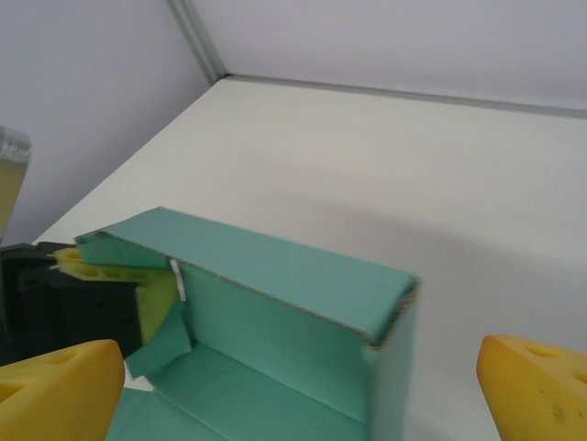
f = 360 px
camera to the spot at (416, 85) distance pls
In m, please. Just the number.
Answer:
0.490
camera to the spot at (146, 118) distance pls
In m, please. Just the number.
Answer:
0.672
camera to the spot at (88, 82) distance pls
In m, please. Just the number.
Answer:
0.579
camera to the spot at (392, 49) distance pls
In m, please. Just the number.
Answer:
0.471
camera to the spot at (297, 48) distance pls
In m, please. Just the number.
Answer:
0.576
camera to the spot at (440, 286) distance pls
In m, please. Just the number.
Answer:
0.311
